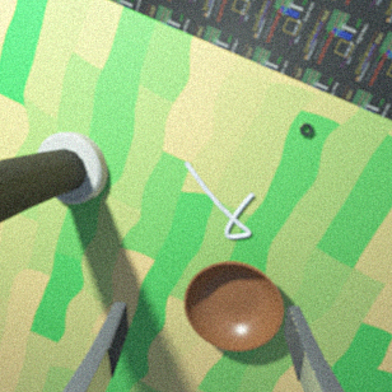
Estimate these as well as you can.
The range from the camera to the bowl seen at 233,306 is 436 millimetres.
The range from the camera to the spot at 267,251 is 414 millimetres.
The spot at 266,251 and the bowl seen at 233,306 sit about 89 millimetres from each other.
